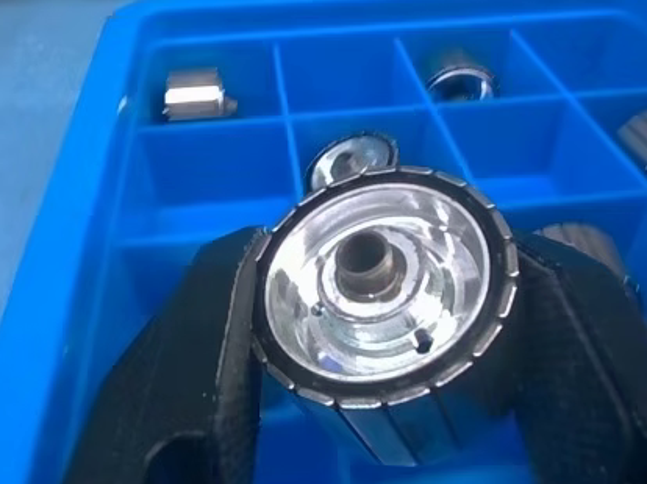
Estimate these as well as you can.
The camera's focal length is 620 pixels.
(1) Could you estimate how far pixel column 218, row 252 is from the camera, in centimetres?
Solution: 9.3 centimeters
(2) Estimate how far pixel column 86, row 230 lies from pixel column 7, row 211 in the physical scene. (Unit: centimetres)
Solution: 12.2 centimeters
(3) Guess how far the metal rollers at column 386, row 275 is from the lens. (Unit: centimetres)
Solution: 8.6 centimeters
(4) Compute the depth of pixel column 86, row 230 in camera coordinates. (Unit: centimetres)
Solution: 13.9 centimeters
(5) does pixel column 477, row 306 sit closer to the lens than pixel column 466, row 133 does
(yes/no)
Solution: Yes
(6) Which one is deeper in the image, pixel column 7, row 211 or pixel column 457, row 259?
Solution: Pixel column 7, row 211
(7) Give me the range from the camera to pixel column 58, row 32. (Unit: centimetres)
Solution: 36.2 centimeters
